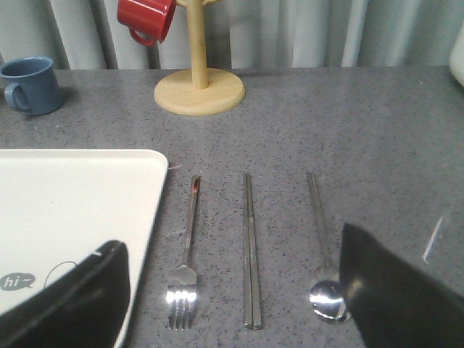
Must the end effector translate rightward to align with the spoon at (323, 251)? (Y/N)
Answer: Y.
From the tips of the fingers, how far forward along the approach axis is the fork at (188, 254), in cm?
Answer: Approximately 19.2 cm.
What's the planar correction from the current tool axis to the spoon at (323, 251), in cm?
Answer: 8.5 cm right, 12.5 cm down.
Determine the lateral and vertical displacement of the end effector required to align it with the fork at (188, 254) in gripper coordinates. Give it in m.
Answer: 0.044 m left, 0.128 m down.
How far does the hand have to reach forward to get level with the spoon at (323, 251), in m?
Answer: Approximately 0.194 m.
